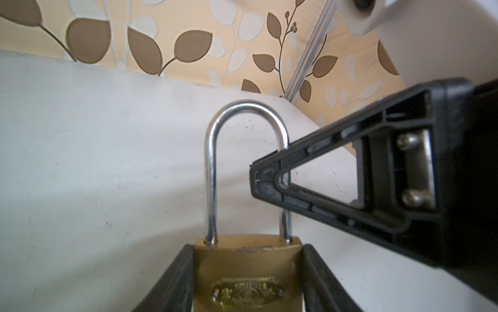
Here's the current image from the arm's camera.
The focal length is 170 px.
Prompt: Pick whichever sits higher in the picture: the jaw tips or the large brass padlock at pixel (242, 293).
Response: the jaw tips

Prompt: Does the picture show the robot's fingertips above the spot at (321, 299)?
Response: yes

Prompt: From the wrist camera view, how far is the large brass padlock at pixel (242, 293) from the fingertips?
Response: 22 mm

